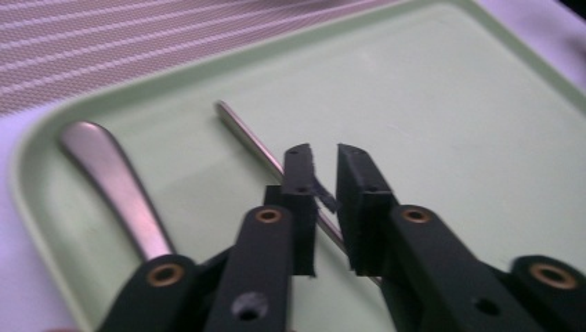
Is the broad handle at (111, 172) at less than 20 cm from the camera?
yes
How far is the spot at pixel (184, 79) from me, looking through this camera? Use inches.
I'd estimate 5.9 in.
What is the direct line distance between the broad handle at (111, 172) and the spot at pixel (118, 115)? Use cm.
It's about 3.3 cm.
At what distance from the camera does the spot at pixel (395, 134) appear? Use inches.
About 7.3 in.
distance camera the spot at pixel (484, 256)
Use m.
About 0.162 m.
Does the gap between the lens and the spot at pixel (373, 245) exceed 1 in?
yes
